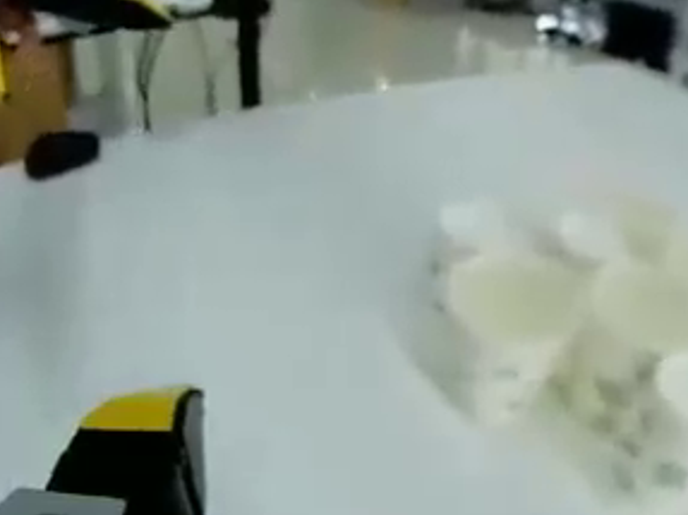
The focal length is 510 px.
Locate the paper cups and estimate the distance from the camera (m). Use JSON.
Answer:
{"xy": [598, 336], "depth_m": 0.242}

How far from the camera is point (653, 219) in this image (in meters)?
0.31

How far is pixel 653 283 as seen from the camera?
0.25 metres

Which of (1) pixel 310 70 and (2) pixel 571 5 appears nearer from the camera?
(1) pixel 310 70

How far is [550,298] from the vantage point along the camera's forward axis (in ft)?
0.85

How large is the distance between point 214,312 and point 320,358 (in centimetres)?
8.7

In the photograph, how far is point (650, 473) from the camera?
218 mm

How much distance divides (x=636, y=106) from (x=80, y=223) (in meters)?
0.81

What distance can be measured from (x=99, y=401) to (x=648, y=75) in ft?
3.63

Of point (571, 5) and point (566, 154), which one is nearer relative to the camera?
point (566, 154)

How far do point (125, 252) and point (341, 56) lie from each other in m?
3.59

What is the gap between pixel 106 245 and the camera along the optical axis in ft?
1.36

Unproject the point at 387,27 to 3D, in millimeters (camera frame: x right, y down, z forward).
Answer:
(330, -2124, 4400)

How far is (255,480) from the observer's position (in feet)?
0.84

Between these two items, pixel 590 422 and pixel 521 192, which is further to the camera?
pixel 521 192

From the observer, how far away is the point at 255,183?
0.50 meters

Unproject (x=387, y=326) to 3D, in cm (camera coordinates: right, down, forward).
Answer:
(2.8, 4.7, 34.6)

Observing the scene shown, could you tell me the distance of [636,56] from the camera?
3638 millimetres
